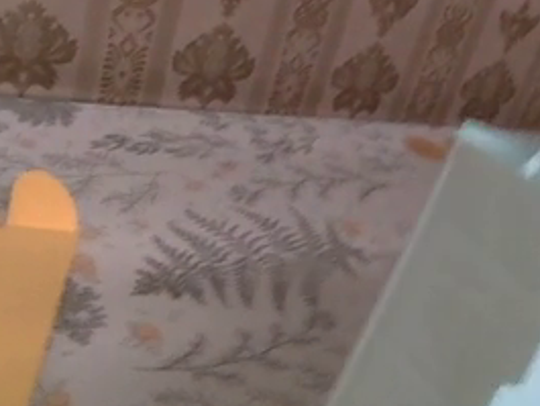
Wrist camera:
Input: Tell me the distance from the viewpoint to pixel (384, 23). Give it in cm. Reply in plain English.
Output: Close to 67 cm.
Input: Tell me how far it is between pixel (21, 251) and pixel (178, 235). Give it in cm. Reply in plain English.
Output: I get 10 cm.
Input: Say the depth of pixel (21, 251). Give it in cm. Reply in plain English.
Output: Its depth is about 42 cm.
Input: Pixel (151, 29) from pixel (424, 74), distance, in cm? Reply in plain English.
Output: I get 26 cm.
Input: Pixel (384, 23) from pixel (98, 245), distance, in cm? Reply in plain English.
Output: That's roughly 34 cm.
